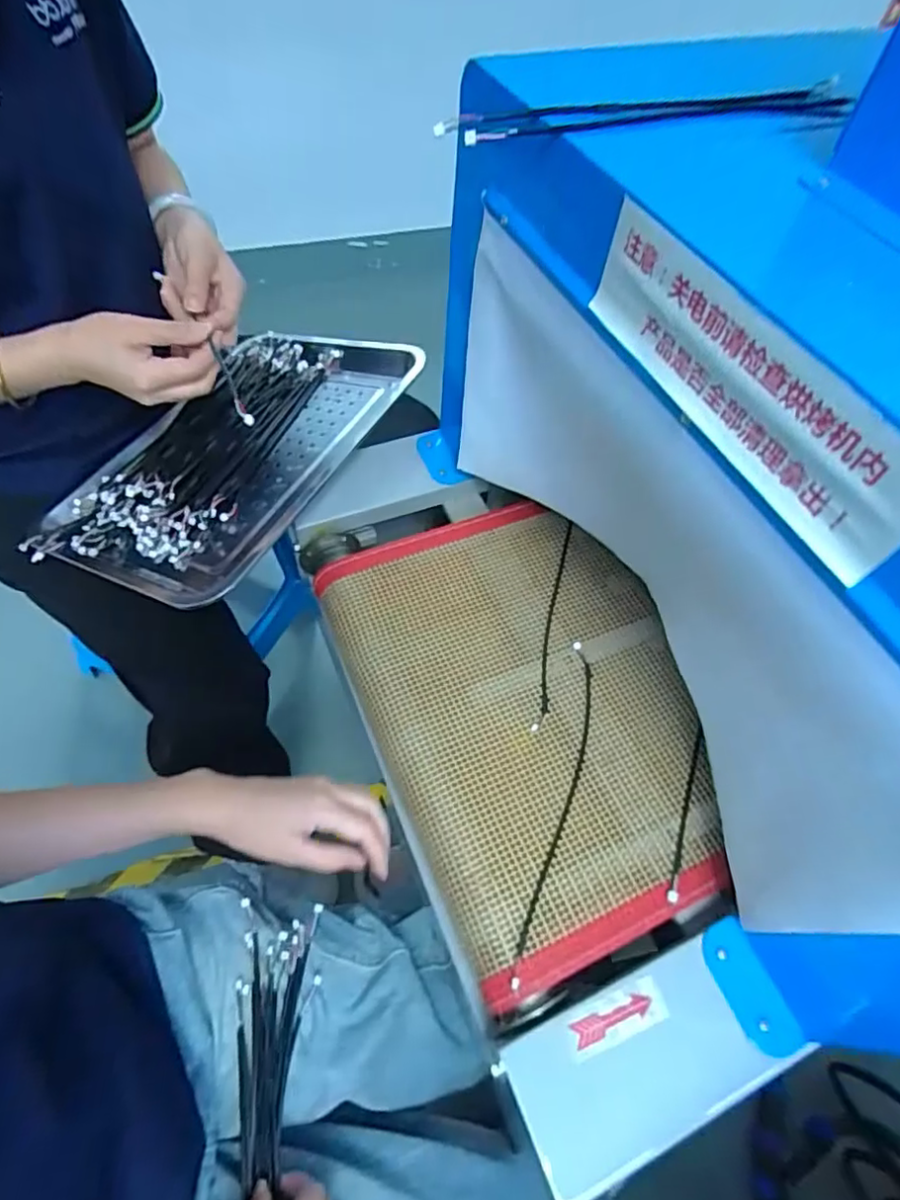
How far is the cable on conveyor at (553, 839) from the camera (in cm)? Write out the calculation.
Edge pixels: (582, 645), (514, 992)
Actual size ≈ 28.2 cm
Size in pixels = sqrt((582 - 514)^2 + (992 - 645)^2) = 354 px
Focal length ≈ 600 px
Depth = focal length * actual size / size in pixels = 600 * 28.2 / 354 = 47.8 cm
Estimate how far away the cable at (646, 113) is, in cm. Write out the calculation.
Edge pixels: (435, 127), (855, 100)
Actual size ≈ 25.3 cm
Size in pixels = sqrt((855 - 435)^2 + (127 - 100)^2) = 421 px
Depth = focal length * actual size / size in pixels = 600 * 25.3 / 421 = 36.1 cm
